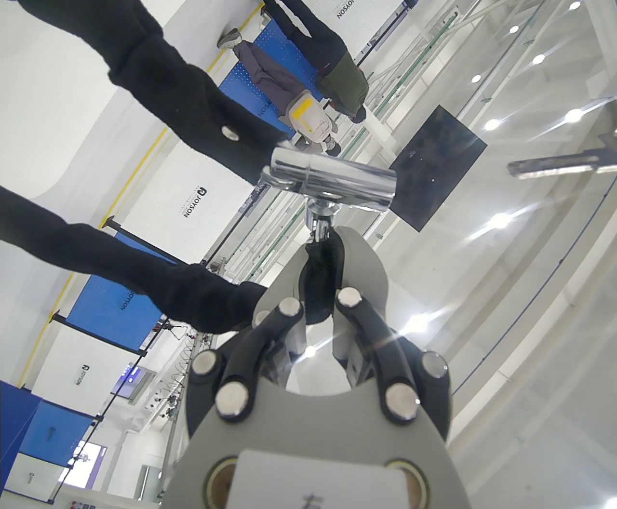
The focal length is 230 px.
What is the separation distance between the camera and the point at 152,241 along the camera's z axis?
8.968 feet

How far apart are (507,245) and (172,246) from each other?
455.5 centimetres

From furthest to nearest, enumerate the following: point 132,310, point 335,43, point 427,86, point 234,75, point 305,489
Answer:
point 427,86 > point 132,310 > point 234,75 > point 335,43 > point 305,489

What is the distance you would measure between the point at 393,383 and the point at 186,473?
2.03 inches

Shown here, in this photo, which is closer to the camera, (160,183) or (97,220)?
(97,220)

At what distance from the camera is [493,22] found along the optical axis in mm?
3967

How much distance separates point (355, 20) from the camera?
2596 millimetres

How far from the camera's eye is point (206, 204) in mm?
2822

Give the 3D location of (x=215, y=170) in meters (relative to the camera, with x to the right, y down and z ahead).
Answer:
(-1.288, -0.841, 2.751)

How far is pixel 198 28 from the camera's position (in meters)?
1.63

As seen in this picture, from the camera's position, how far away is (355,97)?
7.426ft

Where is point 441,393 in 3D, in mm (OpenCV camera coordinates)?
(33, 43, 63)

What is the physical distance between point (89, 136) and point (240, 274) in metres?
4.69

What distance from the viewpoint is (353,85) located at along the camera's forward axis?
7.177 ft

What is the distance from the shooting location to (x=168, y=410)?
5.49 meters

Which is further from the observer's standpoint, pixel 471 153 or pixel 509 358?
pixel 471 153

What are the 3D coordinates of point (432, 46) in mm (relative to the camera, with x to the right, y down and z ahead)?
(1966, -3467, 4069)

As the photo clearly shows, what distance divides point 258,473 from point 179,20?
7.110 feet

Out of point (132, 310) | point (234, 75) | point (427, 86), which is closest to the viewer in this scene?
point (234, 75)

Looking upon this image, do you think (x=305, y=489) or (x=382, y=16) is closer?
(x=305, y=489)

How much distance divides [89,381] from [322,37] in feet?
16.84

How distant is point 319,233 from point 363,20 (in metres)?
3.60

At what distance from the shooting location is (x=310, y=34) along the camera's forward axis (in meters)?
2.14
